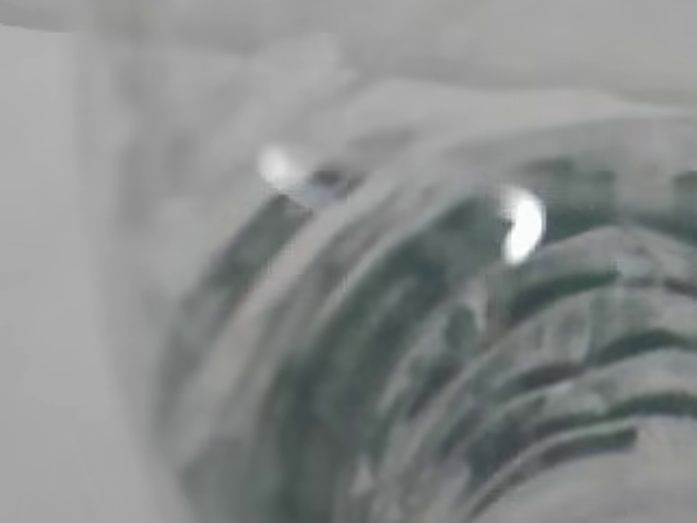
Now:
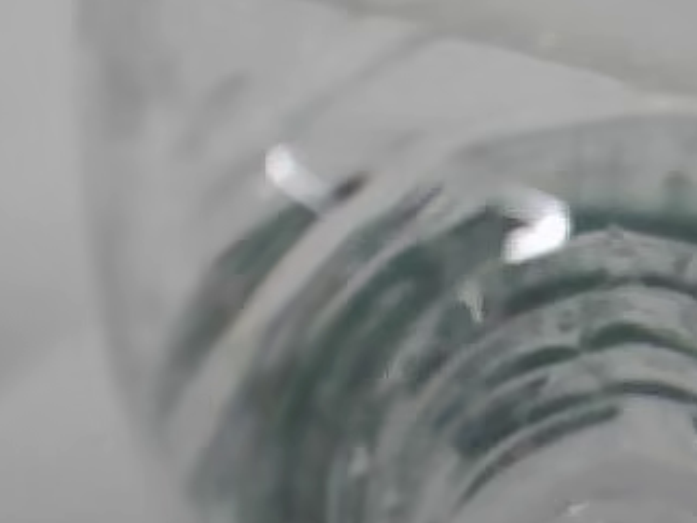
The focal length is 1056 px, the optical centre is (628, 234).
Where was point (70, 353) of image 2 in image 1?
out of view
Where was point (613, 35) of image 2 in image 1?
[480, 54]
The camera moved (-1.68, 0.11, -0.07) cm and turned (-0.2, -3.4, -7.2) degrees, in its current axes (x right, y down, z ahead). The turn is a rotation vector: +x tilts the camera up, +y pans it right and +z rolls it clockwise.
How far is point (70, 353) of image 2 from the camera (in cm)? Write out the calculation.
Match in image 1: out of view, so can't triangulate
Estimated depth ≈ 30.2 cm
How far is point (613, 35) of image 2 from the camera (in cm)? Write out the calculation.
Match in image 1: (480, 54)
Lens distortion: small
Corrected for the turn = (480, 54) rotated by (0.2, 3.4, 7.2) degrees = (567, 38)
Disparity in x = 567 - 613 = -46 px
Pixels from centre = 567 - 628 = -61 px
Depth = (focal length × move right - pixels from centre × move ahead) / disparity = (1056 × (-1.68) - (-61) × (-0.07)) / (-46) = (-1774.08 - 4.27) / (-46) = -1778.35 / (-46) = 38.7 cm
